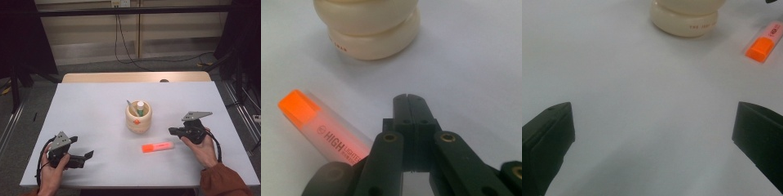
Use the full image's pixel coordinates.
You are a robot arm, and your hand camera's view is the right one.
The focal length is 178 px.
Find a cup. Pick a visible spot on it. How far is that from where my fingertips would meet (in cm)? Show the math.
Where the fingertips would meet: at (651, 109), depth ≈ 11.4 cm
Cup: at (685, 18), depth ≈ 23.2 cm
Ahead = object depth − fingertip depth = 23.2 − 11.4 = 11.8 cm
Right of the fingertips ≈ 5.5 cm
Down from the fingertips ≈ -11.2 cm
Straight-line distance = √(ahead² + right² + down²) = √(11.8² + 5.5² + (-11.2)²) = 17.2 cm
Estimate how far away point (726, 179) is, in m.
0.135
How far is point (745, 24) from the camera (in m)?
0.302
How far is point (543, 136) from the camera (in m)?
0.064
